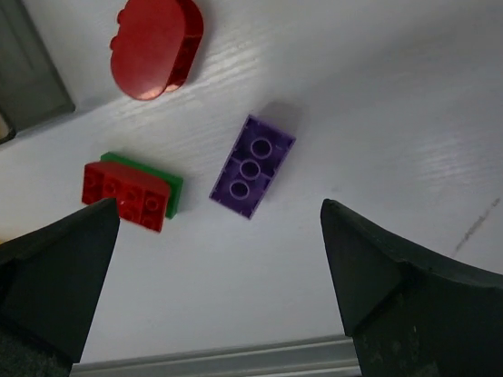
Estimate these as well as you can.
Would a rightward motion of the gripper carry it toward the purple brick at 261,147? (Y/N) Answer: Y
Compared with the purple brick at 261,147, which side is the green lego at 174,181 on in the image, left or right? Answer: left
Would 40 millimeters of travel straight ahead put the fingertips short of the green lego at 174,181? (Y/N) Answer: Y
